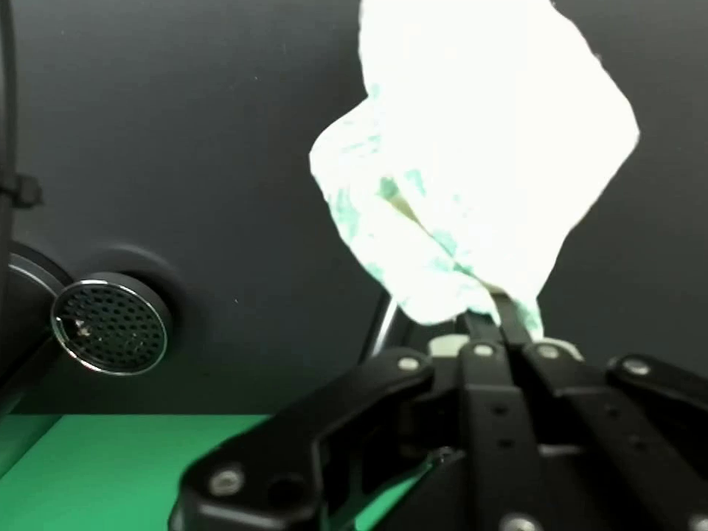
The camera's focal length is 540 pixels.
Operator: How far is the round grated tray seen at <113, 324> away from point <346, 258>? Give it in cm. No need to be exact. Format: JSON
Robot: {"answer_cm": 19}
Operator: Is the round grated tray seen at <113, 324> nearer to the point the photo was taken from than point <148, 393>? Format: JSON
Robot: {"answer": true}
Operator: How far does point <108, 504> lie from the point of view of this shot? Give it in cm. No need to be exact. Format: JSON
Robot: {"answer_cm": 66}
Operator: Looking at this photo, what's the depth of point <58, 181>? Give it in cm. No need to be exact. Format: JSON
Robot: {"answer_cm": 42}
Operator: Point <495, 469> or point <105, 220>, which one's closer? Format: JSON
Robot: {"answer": "point <495, 469>"}
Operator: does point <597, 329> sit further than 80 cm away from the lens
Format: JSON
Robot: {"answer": false}
